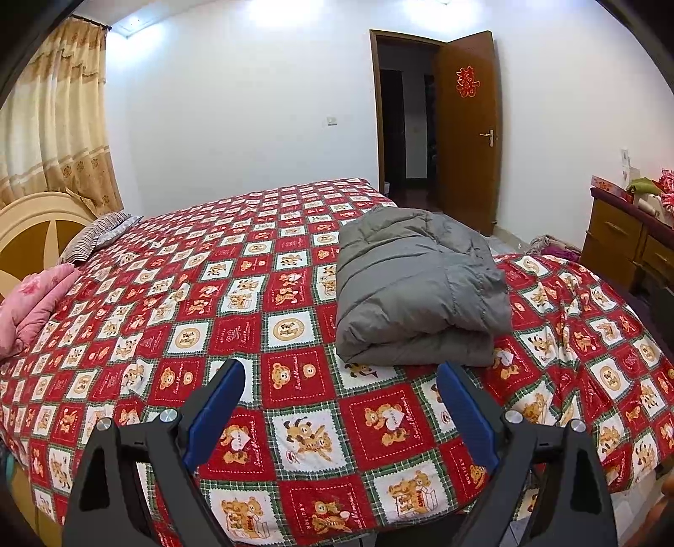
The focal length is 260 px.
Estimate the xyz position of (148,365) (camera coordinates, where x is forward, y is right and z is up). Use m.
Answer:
(0.324, -0.312, -0.123)

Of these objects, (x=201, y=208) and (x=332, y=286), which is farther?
(x=201, y=208)

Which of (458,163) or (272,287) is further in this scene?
(458,163)

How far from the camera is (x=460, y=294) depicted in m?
0.258

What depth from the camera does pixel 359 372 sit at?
1.017ft

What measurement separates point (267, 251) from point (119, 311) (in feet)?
1.401

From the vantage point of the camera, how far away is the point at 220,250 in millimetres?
685

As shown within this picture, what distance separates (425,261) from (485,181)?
7.296 feet

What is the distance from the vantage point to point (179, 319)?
428 millimetres

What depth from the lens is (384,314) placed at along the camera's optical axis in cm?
28.2

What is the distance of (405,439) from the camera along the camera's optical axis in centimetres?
23.2

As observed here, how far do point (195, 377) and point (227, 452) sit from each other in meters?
0.134

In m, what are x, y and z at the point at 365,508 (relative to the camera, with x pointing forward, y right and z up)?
(0.174, 0.022, -0.201)

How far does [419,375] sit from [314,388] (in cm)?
12.7

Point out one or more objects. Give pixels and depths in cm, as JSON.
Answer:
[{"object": "grey padded jacket", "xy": [417, 290], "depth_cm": 27.0}, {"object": "bedspread", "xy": [210, 295], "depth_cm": 49.4}]

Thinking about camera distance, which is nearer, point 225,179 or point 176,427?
point 176,427

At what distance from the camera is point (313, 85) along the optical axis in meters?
1.770

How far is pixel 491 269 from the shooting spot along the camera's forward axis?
27.9 centimetres
